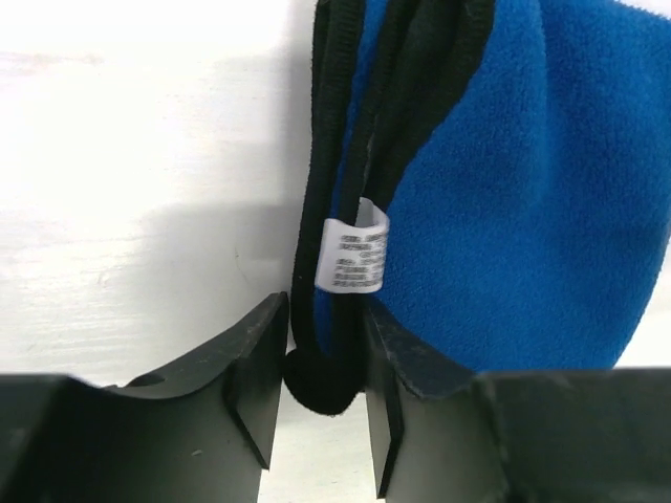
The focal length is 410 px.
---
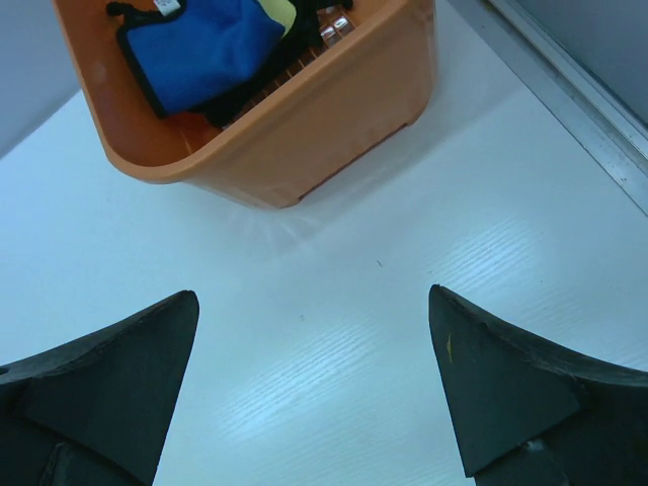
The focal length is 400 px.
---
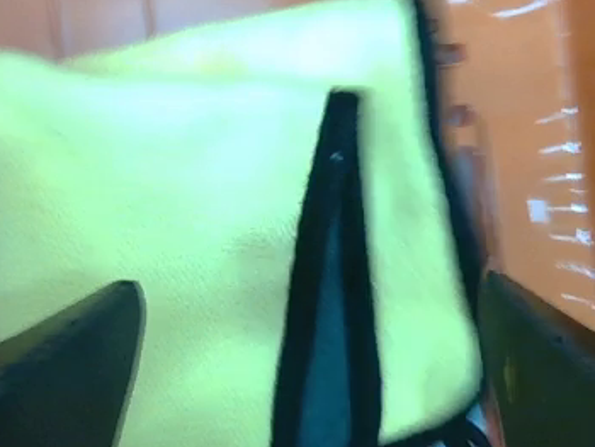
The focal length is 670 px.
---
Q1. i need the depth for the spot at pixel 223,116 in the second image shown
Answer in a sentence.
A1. Seen from the camera, the spot at pixel 223,116 in the second image shown lies at a depth of 41.9 cm.

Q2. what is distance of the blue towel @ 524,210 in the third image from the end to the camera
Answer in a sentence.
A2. The distance from the camera to the blue towel @ 524,210 in the third image from the end comes out to 14.0 cm.

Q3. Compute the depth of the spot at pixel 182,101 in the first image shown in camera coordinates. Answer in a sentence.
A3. From the lens, the spot at pixel 182,101 in the first image shown is about 11.7 cm away.

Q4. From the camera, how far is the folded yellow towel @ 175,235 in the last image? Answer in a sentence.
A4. The folded yellow towel @ 175,235 in the last image has a depth from the camera of 20.6 cm.

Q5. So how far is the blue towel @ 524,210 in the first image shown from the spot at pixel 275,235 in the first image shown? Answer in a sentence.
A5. The segment joining the blue towel @ 524,210 in the first image shown and the spot at pixel 275,235 in the first image shown has a length of 8.6 cm.

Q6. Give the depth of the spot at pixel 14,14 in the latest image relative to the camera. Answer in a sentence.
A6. By my estimate, the spot at pixel 14,14 in the latest image is 23.2 cm from the camera.

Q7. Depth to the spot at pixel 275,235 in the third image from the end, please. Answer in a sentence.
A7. The spot at pixel 275,235 in the third image from the end lies at roughly 13.8 cm from the camera.

